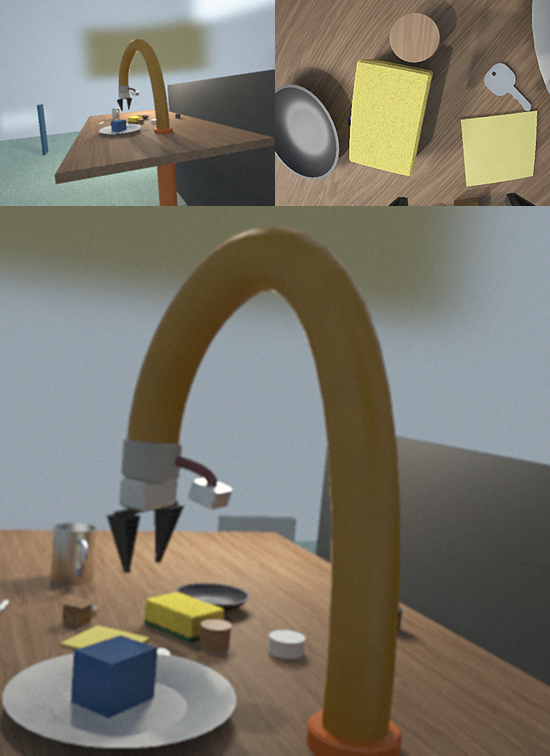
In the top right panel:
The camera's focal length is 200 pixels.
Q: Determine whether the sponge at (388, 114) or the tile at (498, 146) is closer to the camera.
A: Comparing the sponge at (388, 114) and the tile at (498, 146), the smaller distance from the camera belongs to the sponge.
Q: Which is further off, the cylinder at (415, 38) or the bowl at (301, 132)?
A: Of the two, the cylinder at (415, 38) and the bowl at (301, 132), the farther is the bowl.
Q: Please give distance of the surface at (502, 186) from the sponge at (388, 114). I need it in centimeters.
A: Straight-line distance, the surface at (502, 186) to the sponge at (388, 114): 15 centimeters.
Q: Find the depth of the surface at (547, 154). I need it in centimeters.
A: The distance between the camera and the surface at (547, 154) comes out to 18 centimeters.
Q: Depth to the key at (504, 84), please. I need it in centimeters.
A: The key at (504, 84) is at a depth of 17 centimeters.
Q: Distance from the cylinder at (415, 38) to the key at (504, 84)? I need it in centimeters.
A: The distance from the key at (504, 84) to the cylinder at (415, 38) is 9 centimeters.
